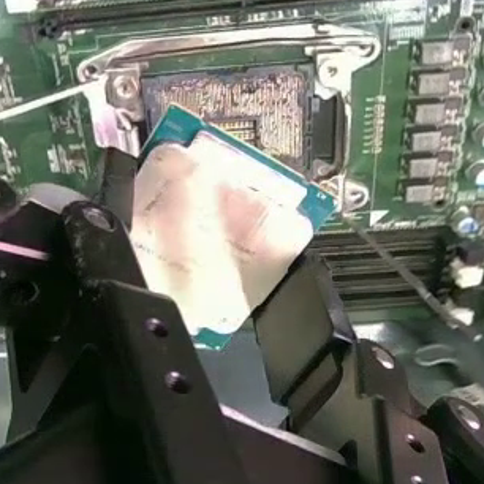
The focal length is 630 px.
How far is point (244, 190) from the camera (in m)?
0.143
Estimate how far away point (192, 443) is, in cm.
7.2
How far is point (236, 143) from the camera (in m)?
0.139
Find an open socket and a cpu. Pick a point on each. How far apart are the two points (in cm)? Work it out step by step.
Open socket: pixel (223, 102), depth ≈ 22.1 cm
Cpu: pixel (223, 226), depth ≈ 14.7 cm
Gap in the image plane ≈ 4.9 cm
Depth gap = 22.1 - 14.7 = 7.4 cm
Straight-line distance = √(gap in the image plane² + depth gap²) = √(4.9² + 7.4²) = 8.9 cm
